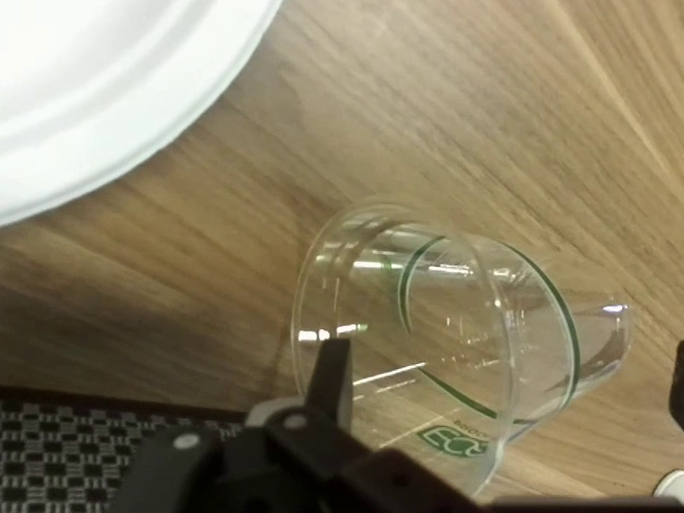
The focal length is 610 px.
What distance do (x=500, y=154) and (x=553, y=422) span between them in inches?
6.17

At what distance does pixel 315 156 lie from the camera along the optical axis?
0.203 meters

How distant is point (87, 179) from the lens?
0.159m

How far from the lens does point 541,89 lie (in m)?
0.232

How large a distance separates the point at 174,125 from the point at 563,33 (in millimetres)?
150

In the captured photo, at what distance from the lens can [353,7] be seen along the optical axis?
19.1 centimetres

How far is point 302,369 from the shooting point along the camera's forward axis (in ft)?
0.754

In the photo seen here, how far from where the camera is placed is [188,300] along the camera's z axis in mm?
202

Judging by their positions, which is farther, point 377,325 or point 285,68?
point 377,325

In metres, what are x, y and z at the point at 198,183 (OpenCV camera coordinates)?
(-0.043, -0.022, 0.191)

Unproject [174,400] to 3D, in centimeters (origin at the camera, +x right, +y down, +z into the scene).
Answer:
(-5.6, 4.9, 21.2)

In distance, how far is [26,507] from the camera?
14.2 centimetres

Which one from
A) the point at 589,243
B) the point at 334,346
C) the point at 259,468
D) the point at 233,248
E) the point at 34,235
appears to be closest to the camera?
the point at 259,468

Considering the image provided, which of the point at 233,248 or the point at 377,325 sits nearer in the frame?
the point at 233,248

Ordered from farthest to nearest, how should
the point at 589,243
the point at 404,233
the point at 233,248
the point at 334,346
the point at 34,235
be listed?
the point at 589,243 → the point at 404,233 → the point at 233,248 → the point at 34,235 → the point at 334,346

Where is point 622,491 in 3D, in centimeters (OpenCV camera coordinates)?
(17.7, 14.9, 36.9)

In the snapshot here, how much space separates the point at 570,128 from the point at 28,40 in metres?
0.190

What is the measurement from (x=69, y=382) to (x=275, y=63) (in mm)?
116

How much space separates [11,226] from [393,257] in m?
0.119

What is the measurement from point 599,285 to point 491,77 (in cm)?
12.6

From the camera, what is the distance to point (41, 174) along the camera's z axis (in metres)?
0.155

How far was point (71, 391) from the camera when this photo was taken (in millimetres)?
197
